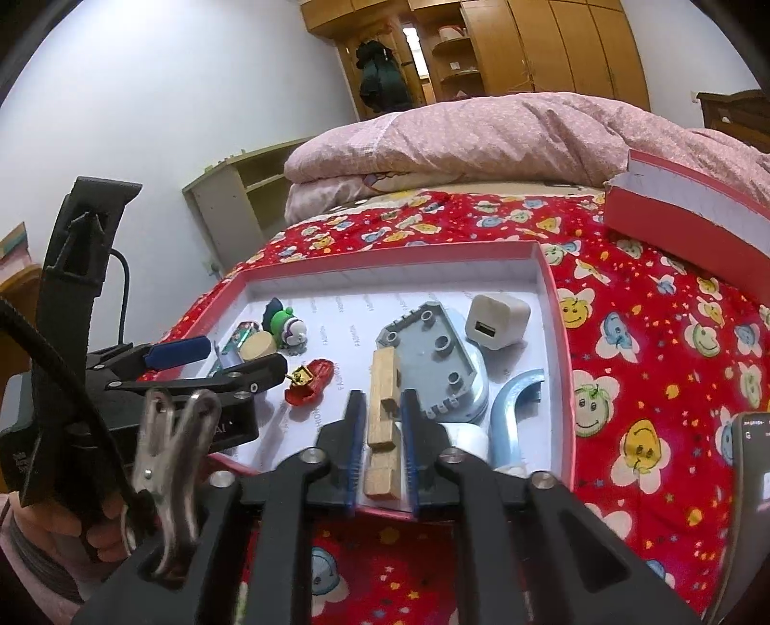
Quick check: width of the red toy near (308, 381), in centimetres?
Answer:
2.3 centimetres.
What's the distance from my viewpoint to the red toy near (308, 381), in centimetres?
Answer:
17.2 centimetres.
